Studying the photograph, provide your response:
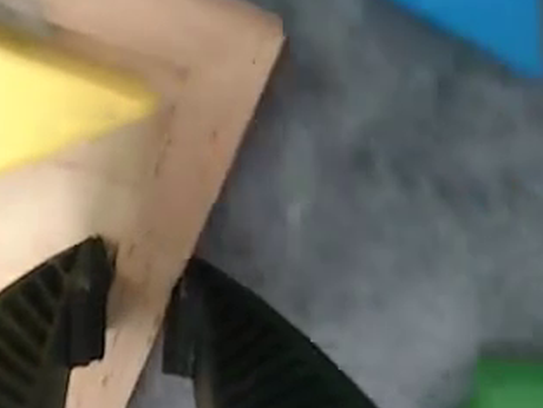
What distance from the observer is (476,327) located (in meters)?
0.365

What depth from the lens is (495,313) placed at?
0.362 metres

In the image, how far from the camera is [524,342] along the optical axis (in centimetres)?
37.0

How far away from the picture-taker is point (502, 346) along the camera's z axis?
37.0 cm
